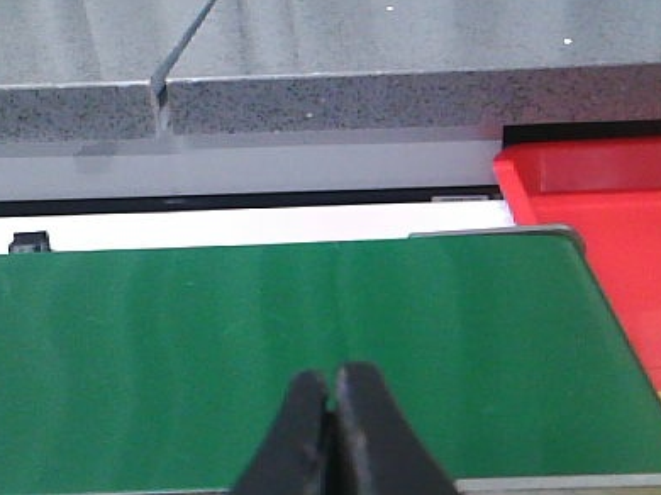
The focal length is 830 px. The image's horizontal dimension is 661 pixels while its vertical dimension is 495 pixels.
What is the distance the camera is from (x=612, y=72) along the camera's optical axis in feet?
1.66

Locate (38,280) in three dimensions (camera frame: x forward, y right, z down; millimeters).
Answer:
(365, -127, 14)

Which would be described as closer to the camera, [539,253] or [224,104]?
[539,253]

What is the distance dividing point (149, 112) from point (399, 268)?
0.779ft

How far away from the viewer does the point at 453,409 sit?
283mm

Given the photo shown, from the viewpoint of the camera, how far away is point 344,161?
21.93 inches

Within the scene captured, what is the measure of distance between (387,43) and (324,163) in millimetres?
94

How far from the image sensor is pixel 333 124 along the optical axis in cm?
53.0

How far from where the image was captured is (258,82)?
1.692 ft

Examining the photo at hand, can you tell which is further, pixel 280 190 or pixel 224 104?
pixel 280 190

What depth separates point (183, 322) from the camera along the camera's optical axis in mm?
333

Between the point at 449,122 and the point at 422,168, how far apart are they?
44mm

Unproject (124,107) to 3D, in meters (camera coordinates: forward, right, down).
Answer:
(0.522, -0.130, -0.088)

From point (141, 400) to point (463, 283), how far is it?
13.8 cm

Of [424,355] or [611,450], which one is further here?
[424,355]

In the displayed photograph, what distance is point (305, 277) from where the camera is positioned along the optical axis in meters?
0.36

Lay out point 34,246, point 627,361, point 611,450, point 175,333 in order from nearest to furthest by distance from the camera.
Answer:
1. point 611,450
2. point 627,361
3. point 175,333
4. point 34,246

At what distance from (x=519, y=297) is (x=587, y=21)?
32.8 cm

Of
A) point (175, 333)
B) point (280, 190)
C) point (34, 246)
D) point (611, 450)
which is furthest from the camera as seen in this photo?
point (280, 190)

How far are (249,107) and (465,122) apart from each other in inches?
5.39

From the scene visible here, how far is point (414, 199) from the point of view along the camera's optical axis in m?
0.57

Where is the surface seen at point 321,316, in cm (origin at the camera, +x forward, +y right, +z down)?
(33.2, -0.4, 2.7)

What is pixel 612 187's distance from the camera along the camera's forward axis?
1.813 ft
